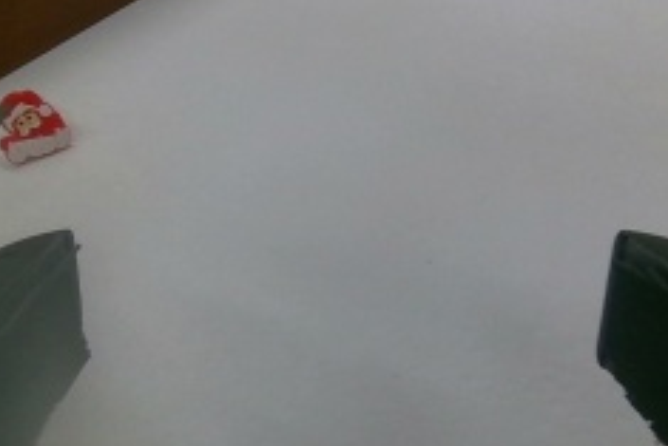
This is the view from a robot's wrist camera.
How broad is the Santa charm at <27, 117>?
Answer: 2.0cm
